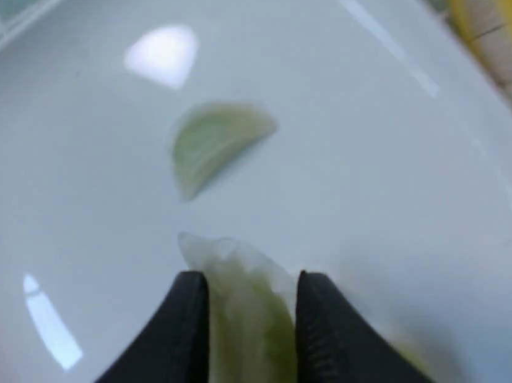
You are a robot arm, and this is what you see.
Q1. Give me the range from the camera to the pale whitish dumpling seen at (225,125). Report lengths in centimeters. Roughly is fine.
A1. About 21cm

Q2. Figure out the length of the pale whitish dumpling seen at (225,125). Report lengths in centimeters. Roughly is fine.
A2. About 4cm

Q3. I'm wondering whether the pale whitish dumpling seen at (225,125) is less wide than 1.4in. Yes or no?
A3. Yes

